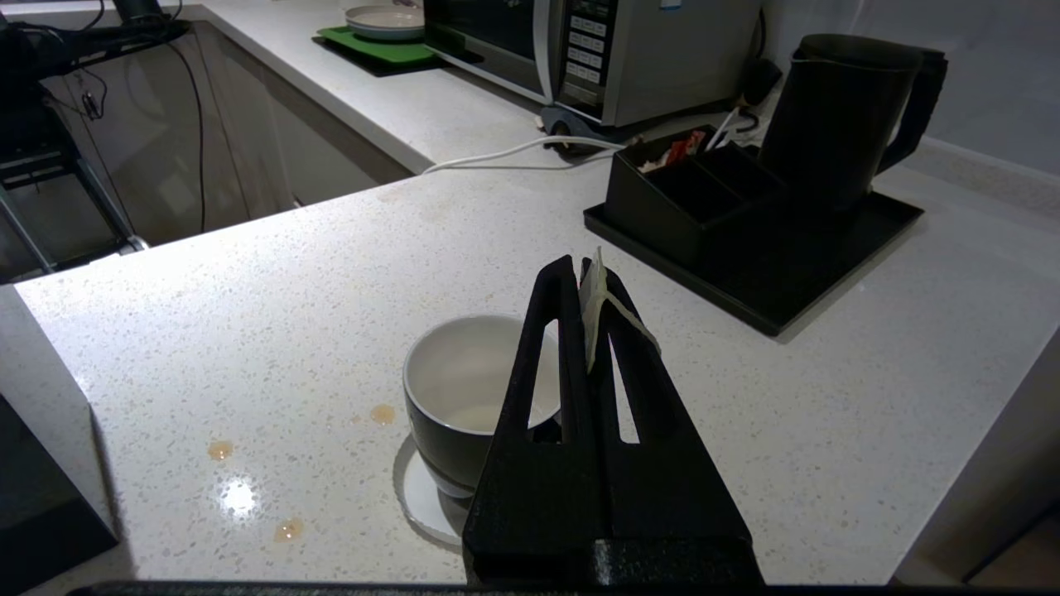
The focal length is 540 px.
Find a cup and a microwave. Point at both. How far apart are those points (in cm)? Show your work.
Cup: at (464, 390), depth: about 34.8 cm
Microwave: at (629, 50), depth: about 70.1 cm
Offset across the image: about 42.3 cm
Depth offset = 70.1 - 34.8 = 35.3 cm
Total distance = sqrt(offset across the image^2 + depth offset^2) = sqrt(42.3^2 + 35.3^2) = 55.1 cm
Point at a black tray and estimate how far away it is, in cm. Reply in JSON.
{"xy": [770, 273], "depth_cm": 54.5}
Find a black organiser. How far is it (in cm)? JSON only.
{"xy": [680, 190], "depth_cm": 55.6}
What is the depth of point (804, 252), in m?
0.580
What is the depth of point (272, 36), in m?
1.149
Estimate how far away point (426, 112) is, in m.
0.852
